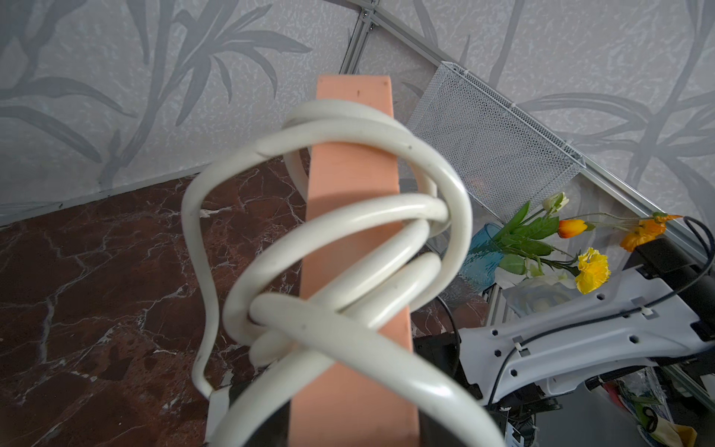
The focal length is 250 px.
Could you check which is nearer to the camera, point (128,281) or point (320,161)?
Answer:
point (320,161)
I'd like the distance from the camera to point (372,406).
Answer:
5.4cm
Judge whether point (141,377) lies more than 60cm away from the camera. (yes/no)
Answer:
no
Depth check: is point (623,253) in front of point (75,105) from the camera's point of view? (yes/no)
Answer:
no
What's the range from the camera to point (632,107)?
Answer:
48.4cm
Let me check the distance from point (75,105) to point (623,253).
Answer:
106.3cm
